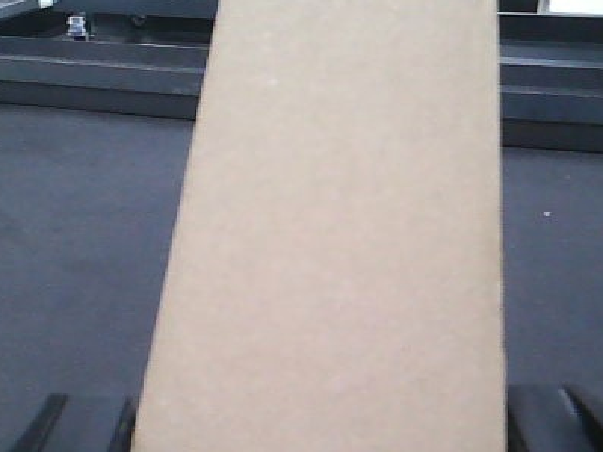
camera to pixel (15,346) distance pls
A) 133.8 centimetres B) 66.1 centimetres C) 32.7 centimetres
B

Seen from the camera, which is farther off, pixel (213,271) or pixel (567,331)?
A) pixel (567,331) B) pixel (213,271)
A

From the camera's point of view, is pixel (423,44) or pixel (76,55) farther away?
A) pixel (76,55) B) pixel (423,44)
A

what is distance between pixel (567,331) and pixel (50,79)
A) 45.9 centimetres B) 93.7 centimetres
B

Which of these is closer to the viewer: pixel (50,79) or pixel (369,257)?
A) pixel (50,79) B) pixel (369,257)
B

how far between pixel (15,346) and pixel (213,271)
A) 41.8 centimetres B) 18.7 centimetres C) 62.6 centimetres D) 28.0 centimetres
C

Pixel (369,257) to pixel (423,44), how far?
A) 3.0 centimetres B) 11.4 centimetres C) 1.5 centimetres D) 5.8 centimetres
A

